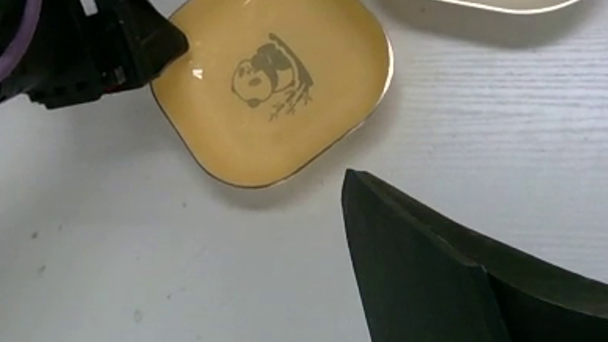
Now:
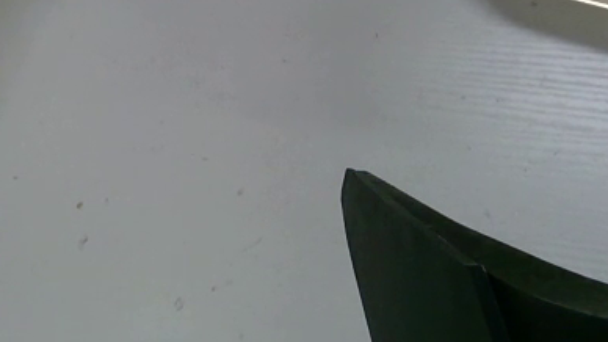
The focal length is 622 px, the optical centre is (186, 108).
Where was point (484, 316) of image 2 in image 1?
on the gripper
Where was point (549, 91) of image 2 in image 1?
[442, 83]
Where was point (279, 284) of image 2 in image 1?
[228, 284]
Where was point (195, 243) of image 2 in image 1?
[147, 257]
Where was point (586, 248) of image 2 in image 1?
[487, 215]
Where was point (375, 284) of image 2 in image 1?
on the gripper
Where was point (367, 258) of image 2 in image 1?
on the gripper
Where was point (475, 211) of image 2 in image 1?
hidden
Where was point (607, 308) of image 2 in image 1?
on the gripper
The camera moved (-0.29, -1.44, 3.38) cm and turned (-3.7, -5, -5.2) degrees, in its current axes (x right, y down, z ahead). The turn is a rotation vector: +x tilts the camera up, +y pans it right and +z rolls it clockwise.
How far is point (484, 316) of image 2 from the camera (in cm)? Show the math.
Same point in image 1: it moves with the camera, so can't triangulate
Estimated depth ≈ 7.8 cm
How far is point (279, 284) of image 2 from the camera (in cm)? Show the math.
Same point in image 1: (228, 284)
Lens distortion: small
Without the rotation = (228, 284) rotated by (3.7, 5, 5.2) degrees = (268, 248)
Parallax in y = 248 − 284 = -36 px
Pixels from centre = 248 − 108 = 140 px
Depth = (focal length × move down − pixels from centre × move ahead) ÷ parallax = (622 × (-1.44) − 140 × 3.38) ÷ (-36) = (-895.68 − 473.2) ÷ (-36) = -1368.88 ÷ (-36) = 38.0 cm
